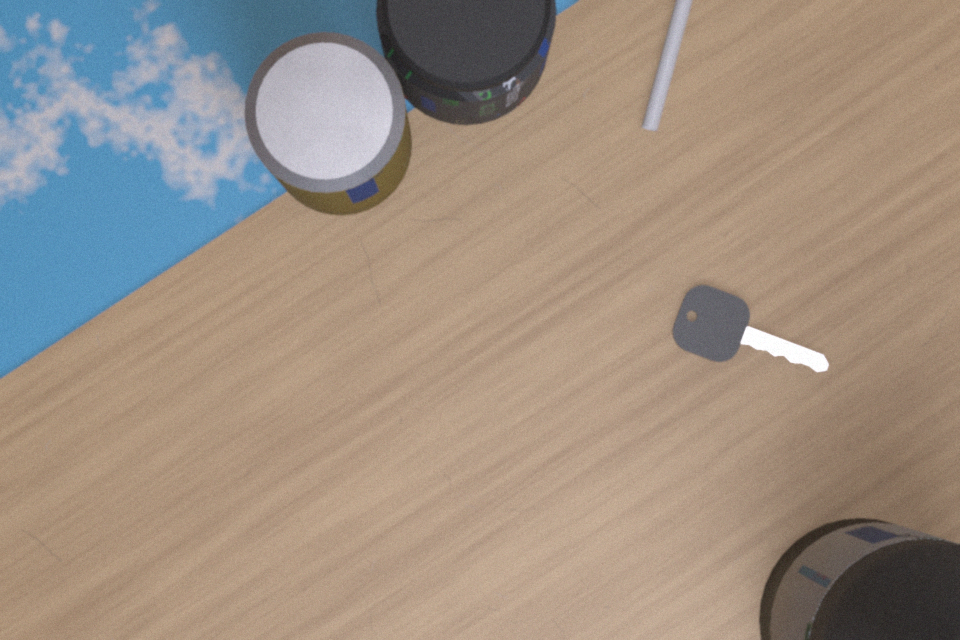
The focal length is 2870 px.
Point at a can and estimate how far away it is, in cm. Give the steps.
Location: (330, 122)
Endpoints: (260, 159), (401, 89)
Size in the image = sqrt((401 - 260)^2 + (159 - 89)^2) = 157 px
True size: about 5.2 cm
Depth = focal length * true size / size in the image = 2870 * 5.2 / 157 = 95.1 cm
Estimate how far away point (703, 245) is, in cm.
107.5
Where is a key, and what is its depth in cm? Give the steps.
Location: (729, 329)
Endpoints: (679, 311), (826, 366)
Size in the image = sqrt((826 - 679)^2 + (366 - 311)^2) = 157 px
True size: about 5.9 cm
Depth = focal length * true size / size in the image = 2870 * 5.9 / 157 = 107.9 cm
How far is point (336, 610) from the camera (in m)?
1.071
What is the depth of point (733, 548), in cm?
107.3
